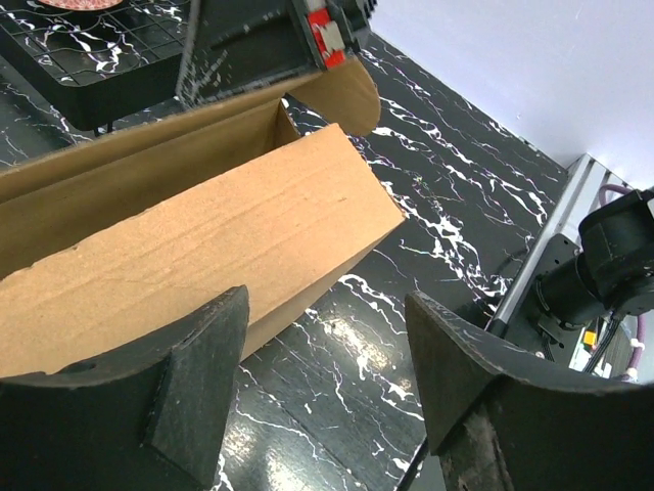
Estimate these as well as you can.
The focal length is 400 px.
Does the camera see the point at x=301, y=439 at a greater distance than the point at x=290, y=105? Return a boolean. Answer: False
how far is it the point at x=281, y=59 to the point at x=323, y=361 Answer: Around 244 mm.
The point at x=226, y=152 is less than 90 mm from camera, true? Return a boolean. Answer: False
What's the depth to the point at x=323, y=361? Answer: Somewhere near 339 mm.
